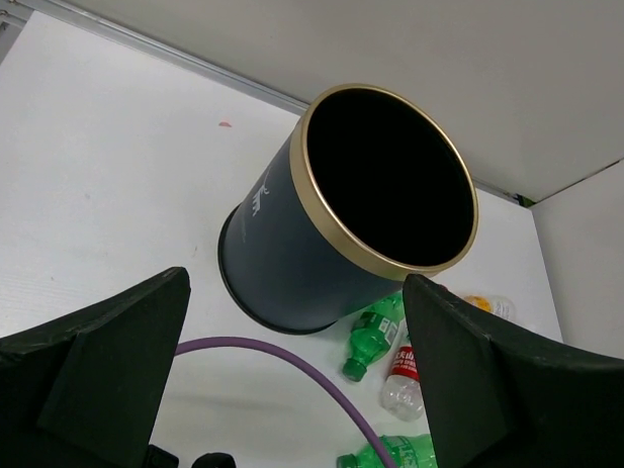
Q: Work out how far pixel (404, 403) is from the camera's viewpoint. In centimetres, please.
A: The distance from the camera to pixel (404, 403) is 55.5 centimetres.
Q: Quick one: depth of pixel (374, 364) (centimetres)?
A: From the lens, pixel (374, 364) is about 61.0 centimetres away.
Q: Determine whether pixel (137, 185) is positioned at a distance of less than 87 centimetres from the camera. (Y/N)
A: Y.
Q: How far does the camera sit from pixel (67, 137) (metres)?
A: The depth of pixel (67, 137) is 0.531 metres.
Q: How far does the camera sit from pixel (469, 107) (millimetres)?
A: Pixel (469, 107) sits 781 millimetres from the camera.
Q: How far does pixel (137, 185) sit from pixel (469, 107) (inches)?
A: Pixel (469, 107) and pixel (137, 185) are 24.7 inches apart.
